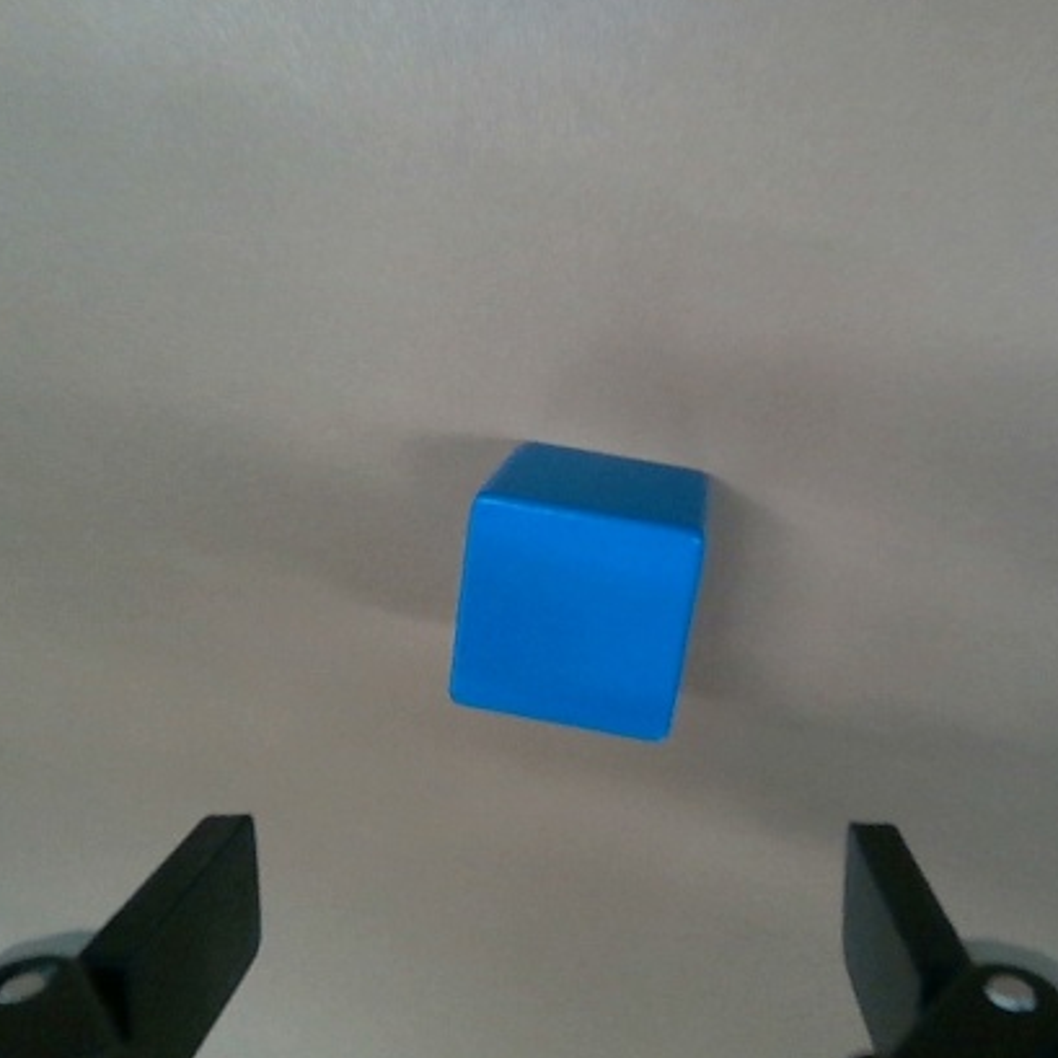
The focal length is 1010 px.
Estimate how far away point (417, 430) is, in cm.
25.0
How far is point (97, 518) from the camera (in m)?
0.265
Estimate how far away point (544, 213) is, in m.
0.233
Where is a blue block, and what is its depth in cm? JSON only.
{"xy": [583, 541], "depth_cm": 20.7}
